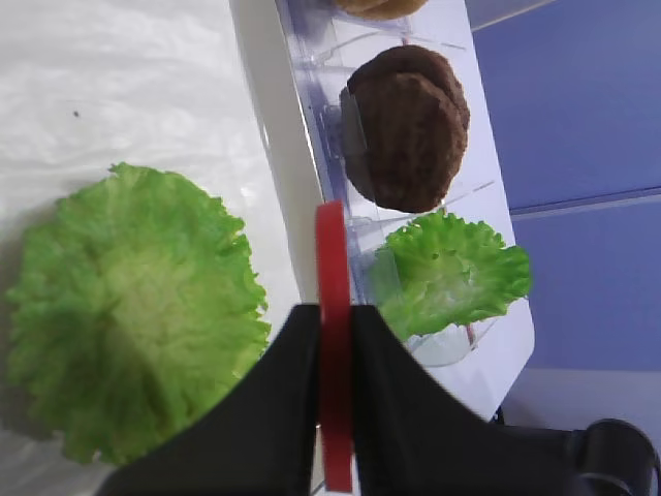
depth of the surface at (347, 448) Estimated at 4.4 inches.
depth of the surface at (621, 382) Estimated at 48.9 inches.
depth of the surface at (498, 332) Estimated at 22.7 inches.
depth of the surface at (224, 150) Estimated at 10.8 inches.
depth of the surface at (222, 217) Estimated at 9.4 inches.
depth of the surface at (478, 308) Estimated at 14.6 inches.
